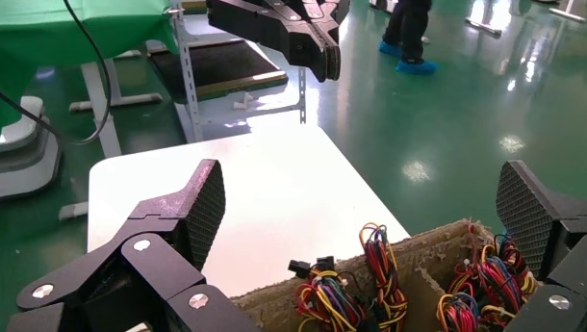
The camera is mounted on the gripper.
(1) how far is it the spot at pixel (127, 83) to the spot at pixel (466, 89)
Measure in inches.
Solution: roughly 93.1 in
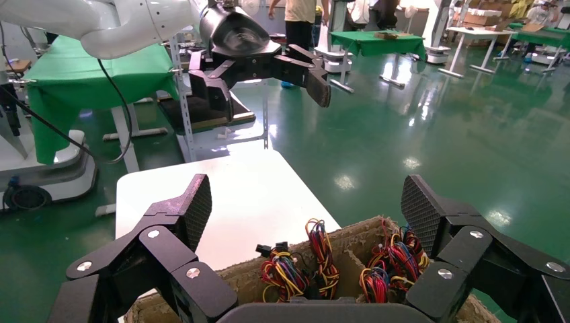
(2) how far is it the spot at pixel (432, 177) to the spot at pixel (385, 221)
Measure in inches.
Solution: roughly 80.6 in
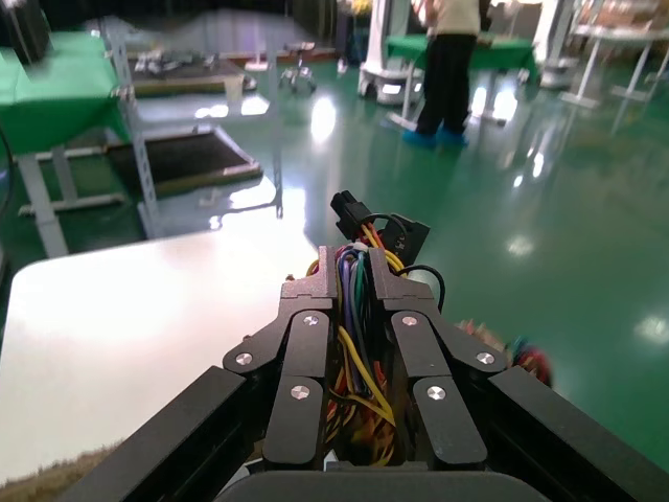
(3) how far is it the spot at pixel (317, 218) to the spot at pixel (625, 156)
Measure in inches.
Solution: roughly 96.0 in
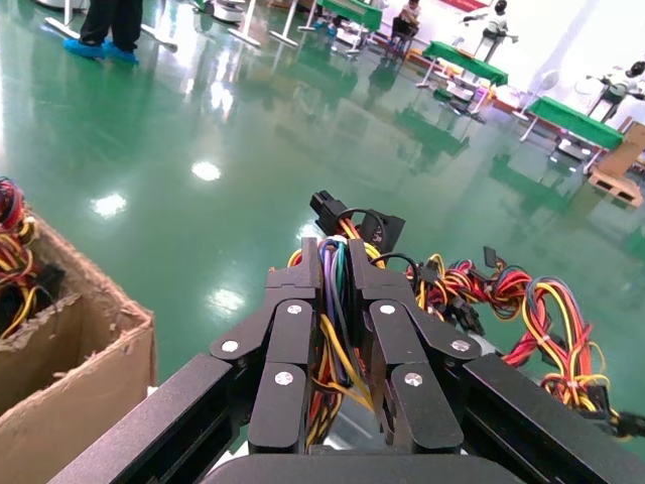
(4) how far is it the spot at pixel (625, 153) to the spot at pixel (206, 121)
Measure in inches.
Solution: roughly 164.5 in
